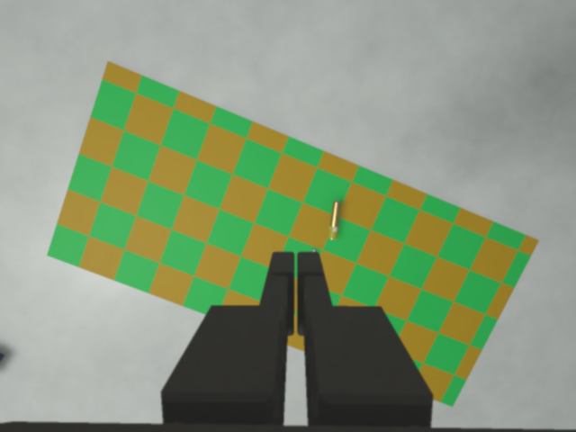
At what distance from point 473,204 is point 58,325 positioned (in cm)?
52.7

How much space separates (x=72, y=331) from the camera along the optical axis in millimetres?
425

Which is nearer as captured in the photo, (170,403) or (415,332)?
(170,403)

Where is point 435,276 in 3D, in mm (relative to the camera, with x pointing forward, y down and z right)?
(418, 74, 180)

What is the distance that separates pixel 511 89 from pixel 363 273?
26.9 cm

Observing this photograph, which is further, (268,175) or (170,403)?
(268,175)

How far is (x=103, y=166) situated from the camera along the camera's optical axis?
0.395m

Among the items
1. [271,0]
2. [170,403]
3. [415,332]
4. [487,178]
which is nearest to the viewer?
[170,403]

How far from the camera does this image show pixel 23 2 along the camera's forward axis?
1.213ft

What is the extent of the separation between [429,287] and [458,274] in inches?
1.51

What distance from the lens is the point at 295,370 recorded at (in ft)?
1.430

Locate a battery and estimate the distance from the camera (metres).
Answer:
[335,220], 0.396 metres

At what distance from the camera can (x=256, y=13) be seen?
374mm

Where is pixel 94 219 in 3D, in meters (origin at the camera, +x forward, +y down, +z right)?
(0.404, 0.004, -0.227)

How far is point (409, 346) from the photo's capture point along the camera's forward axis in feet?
1.415

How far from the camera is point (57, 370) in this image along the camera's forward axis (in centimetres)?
43.2

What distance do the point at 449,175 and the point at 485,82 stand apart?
110mm

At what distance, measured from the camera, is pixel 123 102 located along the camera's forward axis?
38.5 centimetres
